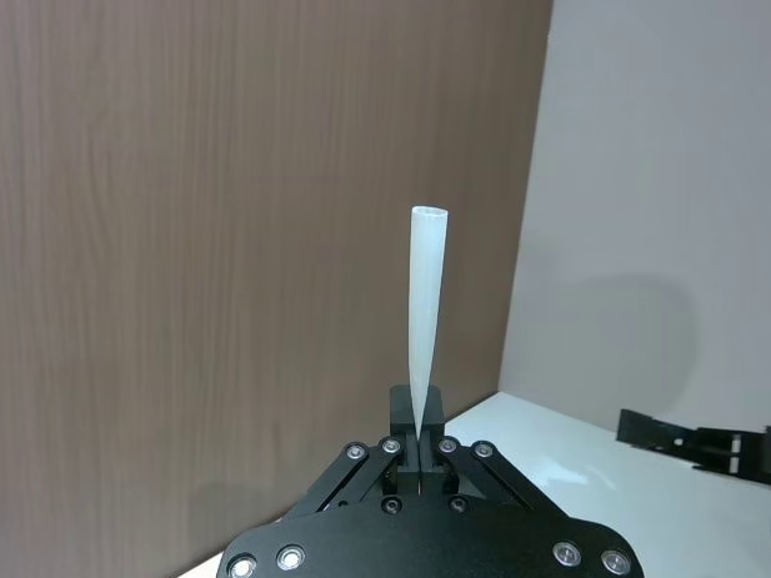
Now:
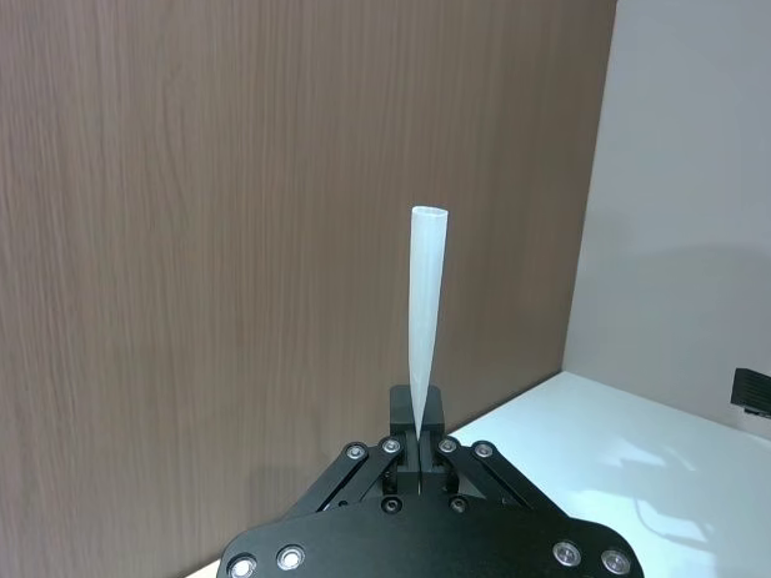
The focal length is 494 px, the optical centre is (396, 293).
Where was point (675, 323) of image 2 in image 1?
[599, 348]
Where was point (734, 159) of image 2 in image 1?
[648, 198]
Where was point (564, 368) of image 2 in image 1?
[500, 389]
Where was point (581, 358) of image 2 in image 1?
[517, 378]
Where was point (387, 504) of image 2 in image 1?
on the gripper
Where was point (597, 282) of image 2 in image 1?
[530, 308]
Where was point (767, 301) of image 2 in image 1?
[678, 328]
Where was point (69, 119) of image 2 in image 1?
out of view
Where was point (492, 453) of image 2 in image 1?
on the gripper
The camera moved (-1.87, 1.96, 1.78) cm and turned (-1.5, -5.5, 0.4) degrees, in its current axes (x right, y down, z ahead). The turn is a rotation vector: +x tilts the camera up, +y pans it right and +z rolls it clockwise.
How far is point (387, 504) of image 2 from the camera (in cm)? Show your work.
In image 1: it moves with the camera, so can't triangulate
Depth by eye ≈ 13.8 cm
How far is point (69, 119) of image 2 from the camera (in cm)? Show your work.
In image 1: out of view, so can't triangulate
Depth by eye ≈ 27.3 cm
